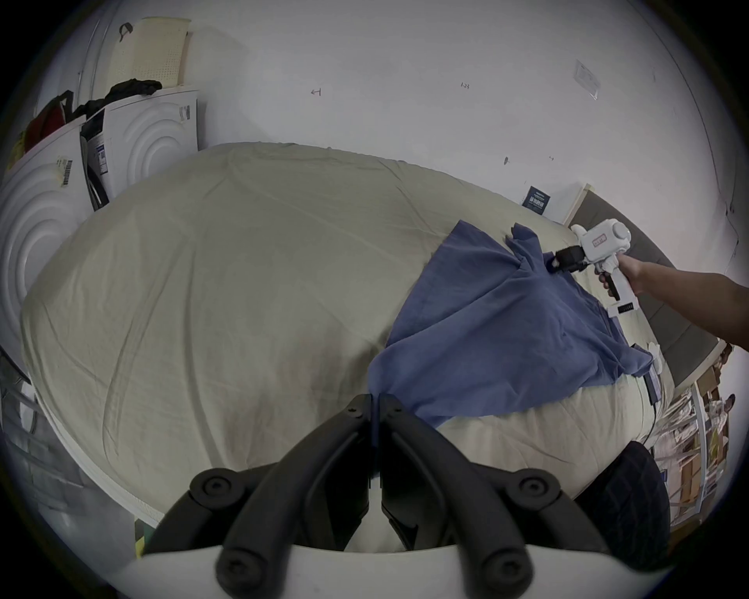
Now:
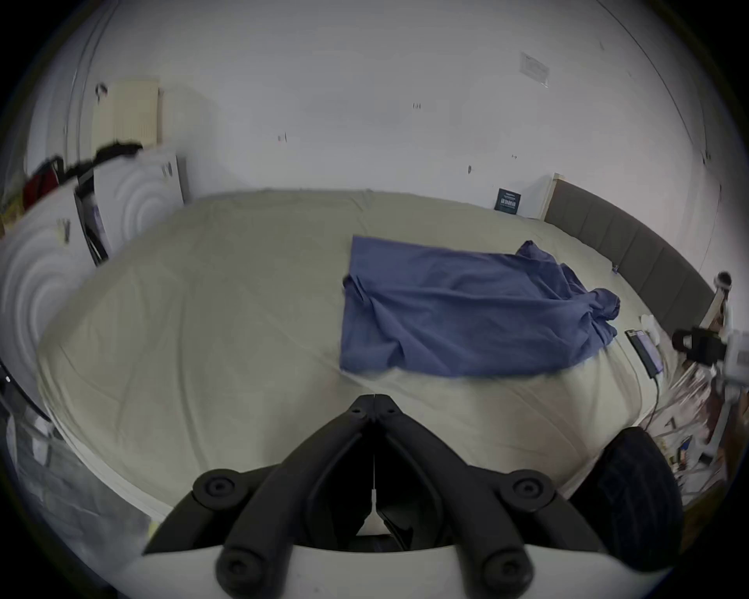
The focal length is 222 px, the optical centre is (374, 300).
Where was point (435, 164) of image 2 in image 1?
[471, 148]
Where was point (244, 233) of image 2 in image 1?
[270, 186]
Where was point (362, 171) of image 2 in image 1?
[394, 141]
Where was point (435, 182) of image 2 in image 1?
[468, 166]
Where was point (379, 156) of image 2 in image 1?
[414, 129]
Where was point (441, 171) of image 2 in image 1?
[476, 156]
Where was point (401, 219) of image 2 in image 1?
[444, 199]
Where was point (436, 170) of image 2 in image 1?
[471, 155]
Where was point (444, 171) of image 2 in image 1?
[479, 157]
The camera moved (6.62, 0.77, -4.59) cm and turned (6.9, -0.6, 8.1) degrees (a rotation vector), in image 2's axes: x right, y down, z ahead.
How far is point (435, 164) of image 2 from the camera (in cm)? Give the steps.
Match in image 1: (471, 148)
Lens distortion: too large to triangulate
Depth by eye ≈ 99.1 cm
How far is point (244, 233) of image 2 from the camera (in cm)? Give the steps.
Match in image 1: (270, 186)
Lens distortion: too large to triangulate
Depth by eye ≈ 38.6 cm
